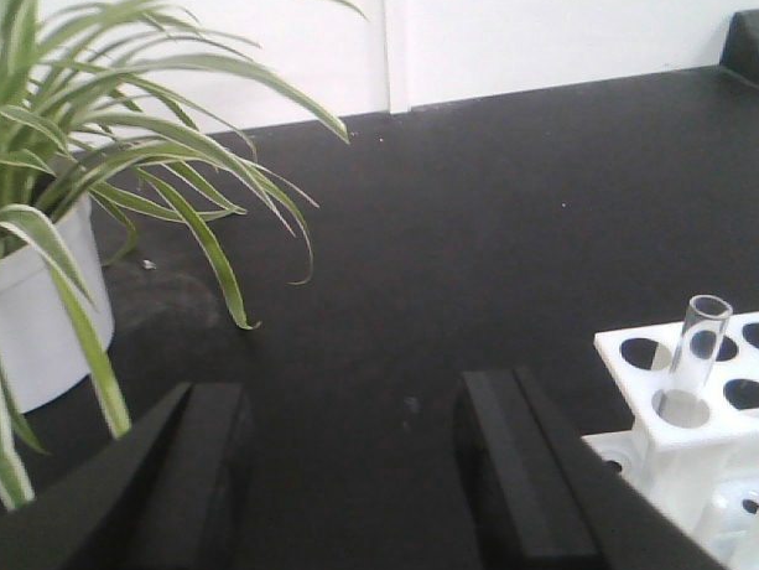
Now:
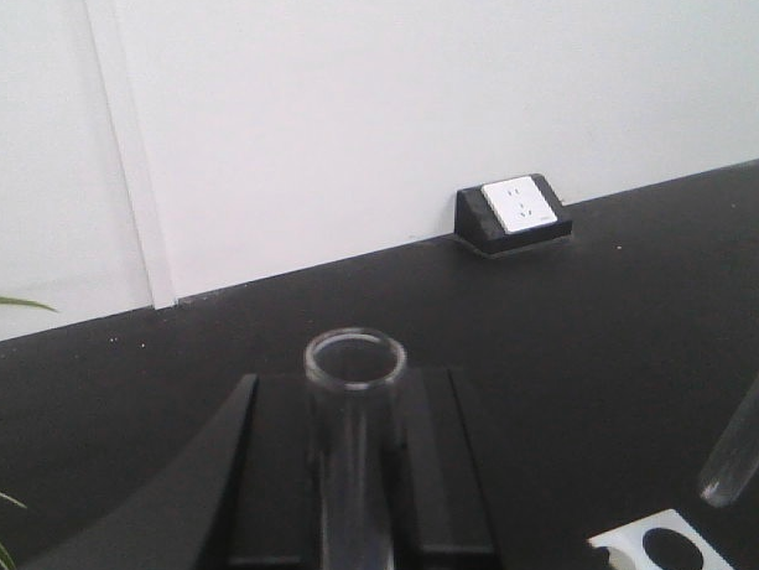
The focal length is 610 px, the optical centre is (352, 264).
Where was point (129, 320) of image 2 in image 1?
[367, 120]
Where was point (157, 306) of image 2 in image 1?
[392, 111]
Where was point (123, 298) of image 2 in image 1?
[363, 99]
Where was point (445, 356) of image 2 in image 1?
[701, 175]
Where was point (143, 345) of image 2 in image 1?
[380, 139]
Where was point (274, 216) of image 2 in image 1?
[519, 25]
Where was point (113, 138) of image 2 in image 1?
out of view
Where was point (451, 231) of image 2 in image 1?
[716, 62]
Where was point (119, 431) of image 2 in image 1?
[363, 202]
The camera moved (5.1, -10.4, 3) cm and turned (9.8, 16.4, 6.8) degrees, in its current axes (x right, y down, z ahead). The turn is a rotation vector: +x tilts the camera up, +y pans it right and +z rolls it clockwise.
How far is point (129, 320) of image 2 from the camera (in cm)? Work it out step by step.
In image 1: (367, 120)
Lens distortion: small
With the camera's turn undone = (367, 120) rotated by (-9.8, -16.4, -6.8) degrees = (179, 234)
Shift in y = 234 − 320 = -86 px
Pixels from centre = 234 − 264 = -30 px
Depth = (focal length × move down − pixels from centre × move ahead) / shift = (610 × (-10.4) − (-30) × 3) / (-86) = (-6344 − (-90)) / (-86) = -6254 / (-86) = 72.7 cm
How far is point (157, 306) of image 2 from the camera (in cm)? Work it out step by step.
In image 1: (392, 111)
Lens distortion: small
With the camera's turn undone = (392, 111) rotated by (-9.8, -16.4, -6.8) degrees = (204, 223)
Shift in y = 223 − 306 = -83 px
Pixels from centre = 223 − 264 = -41 px
Depth = (focal length × move down − pixels from centre × move ahead) / shift = (610 × (-10.4) − (-41) × 3) / (-83) = (-6344 − (-123)) / (-83) = -6221 / (-83) = 75.0 cm
